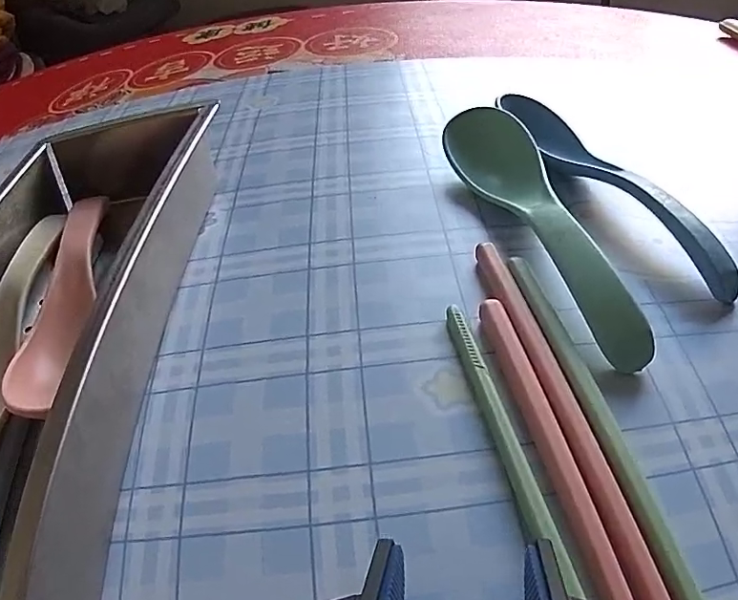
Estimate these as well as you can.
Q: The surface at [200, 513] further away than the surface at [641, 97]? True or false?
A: False
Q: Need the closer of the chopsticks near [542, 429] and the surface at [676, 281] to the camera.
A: The chopsticks near [542, 429] is in front.
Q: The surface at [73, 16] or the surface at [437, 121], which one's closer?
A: It looks like the surface at [437, 121] is nearer.
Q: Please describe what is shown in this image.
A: A gripper is positioned above a table with a blue checked covering, on which green and pink chopsticks and two spoons lie to the right of a metal tray holding further spoons.
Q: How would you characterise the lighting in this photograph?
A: Bright glare at the upper right
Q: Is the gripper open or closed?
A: Open
